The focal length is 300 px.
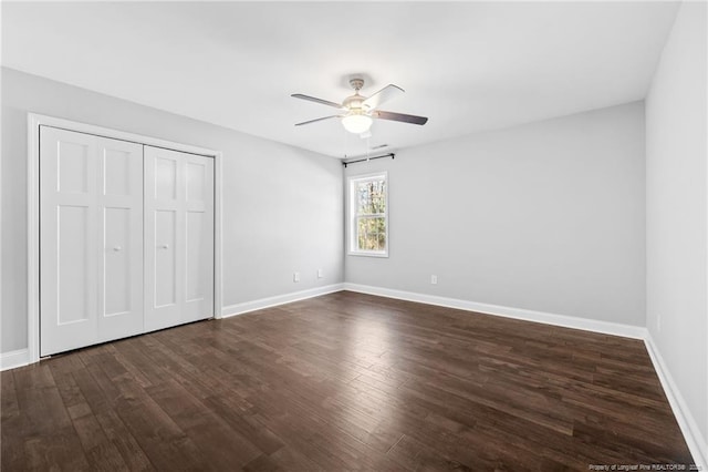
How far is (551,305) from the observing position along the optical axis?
3.68 metres

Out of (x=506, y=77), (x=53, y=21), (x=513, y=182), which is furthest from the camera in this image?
(x=513, y=182)

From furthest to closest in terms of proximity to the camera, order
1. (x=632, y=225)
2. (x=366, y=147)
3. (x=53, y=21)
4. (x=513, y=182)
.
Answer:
(x=366, y=147) → (x=513, y=182) → (x=632, y=225) → (x=53, y=21)

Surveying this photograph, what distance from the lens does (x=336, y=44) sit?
2.20 metres

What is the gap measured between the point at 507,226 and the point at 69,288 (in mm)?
4919

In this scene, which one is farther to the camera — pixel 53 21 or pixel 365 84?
pixel 365 84

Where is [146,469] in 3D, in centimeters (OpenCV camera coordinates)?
(-99, 111, 143)

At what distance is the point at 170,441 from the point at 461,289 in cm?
381

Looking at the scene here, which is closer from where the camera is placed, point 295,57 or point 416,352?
point 295,57

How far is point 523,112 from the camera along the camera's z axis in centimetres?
348

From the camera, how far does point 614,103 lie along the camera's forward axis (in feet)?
10.6

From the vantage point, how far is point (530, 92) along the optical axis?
2975 millimetres

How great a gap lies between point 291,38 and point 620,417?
326 cm

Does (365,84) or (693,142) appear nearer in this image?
(693,142)

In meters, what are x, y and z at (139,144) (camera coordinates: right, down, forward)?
(-2.32, -0.99, 3.25)

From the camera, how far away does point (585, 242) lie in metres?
3.46

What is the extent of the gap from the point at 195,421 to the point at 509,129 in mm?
4501

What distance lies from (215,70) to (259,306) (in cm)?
306

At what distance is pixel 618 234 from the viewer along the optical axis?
10.7 feet

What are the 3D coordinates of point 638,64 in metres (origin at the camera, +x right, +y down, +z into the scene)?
(2.35, -1.41, 2.47)

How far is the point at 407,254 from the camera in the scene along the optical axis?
5000mm

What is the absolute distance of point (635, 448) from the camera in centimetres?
156

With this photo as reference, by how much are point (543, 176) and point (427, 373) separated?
289 centimetres
